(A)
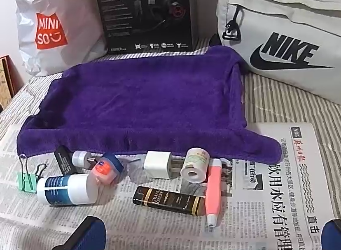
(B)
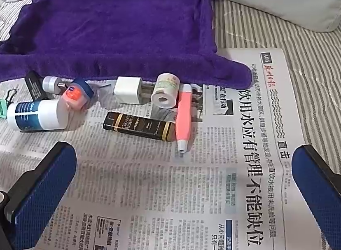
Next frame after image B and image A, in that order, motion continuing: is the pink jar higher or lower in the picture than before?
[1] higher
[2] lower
[2]
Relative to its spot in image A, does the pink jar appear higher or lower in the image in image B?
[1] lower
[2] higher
[2]
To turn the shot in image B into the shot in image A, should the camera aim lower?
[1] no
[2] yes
[1]
